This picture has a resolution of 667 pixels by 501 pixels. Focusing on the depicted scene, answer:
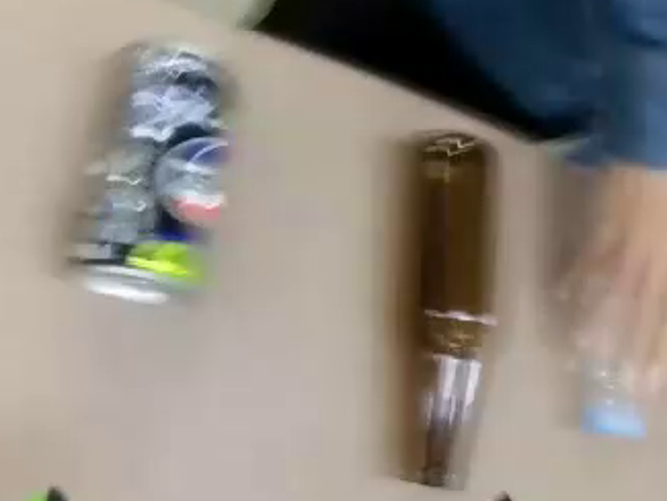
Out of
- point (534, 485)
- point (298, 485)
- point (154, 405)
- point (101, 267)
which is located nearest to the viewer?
point (101, 267)

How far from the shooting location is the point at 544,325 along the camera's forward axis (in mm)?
491

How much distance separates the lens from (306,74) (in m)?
0.42

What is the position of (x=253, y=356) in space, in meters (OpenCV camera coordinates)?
(-0.040, 0.053, 0.368)

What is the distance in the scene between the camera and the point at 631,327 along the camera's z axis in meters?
0.45

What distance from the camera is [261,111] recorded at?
39.6cm

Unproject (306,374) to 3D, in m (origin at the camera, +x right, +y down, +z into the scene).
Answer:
(-0.013, 0.064, 0.383)

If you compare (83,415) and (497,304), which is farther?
(497,304)

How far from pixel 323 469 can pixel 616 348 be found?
8.42 inches

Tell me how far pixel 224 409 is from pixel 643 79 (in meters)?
0.30

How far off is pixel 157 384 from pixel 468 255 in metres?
0.18

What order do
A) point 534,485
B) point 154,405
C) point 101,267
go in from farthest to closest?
1. point 534,485
2. point 154,405
3. point 101,267

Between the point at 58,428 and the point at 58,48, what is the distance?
183 mm

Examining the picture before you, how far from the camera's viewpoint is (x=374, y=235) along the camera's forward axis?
1.385 feet

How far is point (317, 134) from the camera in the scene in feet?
1.35

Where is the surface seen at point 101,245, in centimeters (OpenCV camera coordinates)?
(-9.6, -0.3, 29.9)

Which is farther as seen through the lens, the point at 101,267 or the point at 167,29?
the point at 167,29

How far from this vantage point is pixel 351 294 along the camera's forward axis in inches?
16.03

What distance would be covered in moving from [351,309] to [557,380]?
0.17 metres

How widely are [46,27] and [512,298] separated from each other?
32.3 centimetres

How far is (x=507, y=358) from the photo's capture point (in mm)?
466

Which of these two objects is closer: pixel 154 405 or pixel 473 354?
pixel 154 405

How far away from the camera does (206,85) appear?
0.33m
